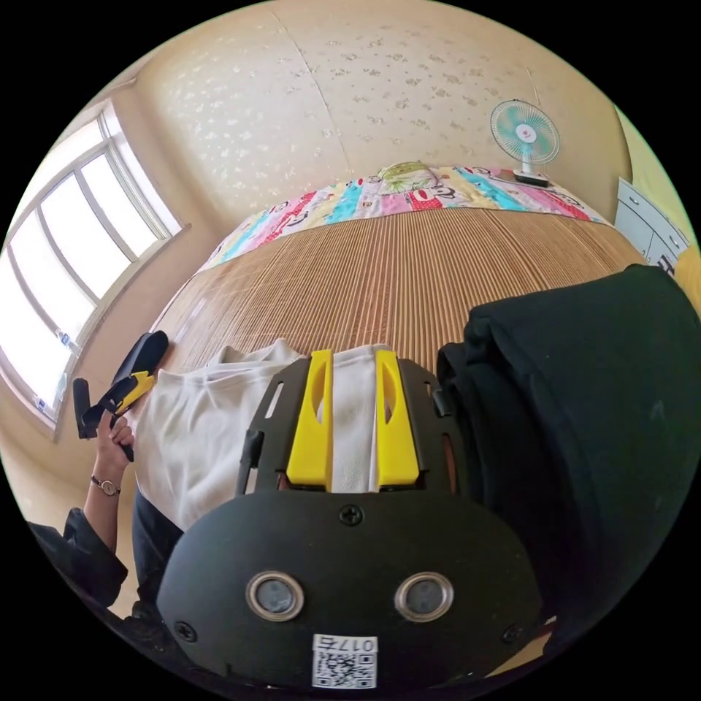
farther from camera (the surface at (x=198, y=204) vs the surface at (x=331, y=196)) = surface at (x=198, y=204)
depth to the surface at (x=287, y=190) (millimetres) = 1409
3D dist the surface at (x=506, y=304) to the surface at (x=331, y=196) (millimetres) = 1528
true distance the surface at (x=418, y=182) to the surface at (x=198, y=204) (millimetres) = 2201
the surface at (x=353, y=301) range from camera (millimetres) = 477
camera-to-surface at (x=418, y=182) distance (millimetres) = 886
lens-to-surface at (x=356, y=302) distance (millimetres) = 470
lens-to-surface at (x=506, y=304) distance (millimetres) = 135
